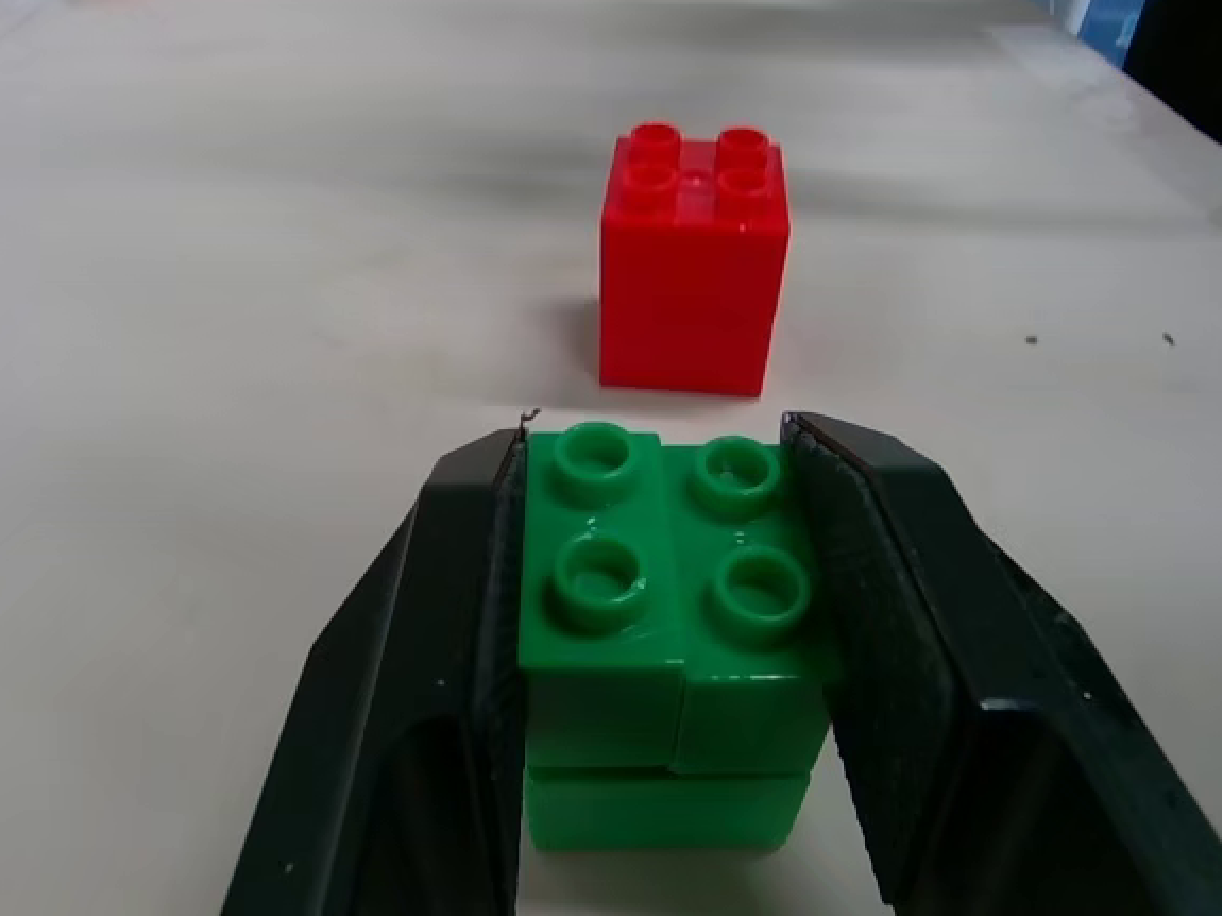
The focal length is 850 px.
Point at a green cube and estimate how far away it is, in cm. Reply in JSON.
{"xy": [674, 596], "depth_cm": 8.0}
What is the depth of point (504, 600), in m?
0.072
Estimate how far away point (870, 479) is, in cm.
7.6
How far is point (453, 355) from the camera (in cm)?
16.2
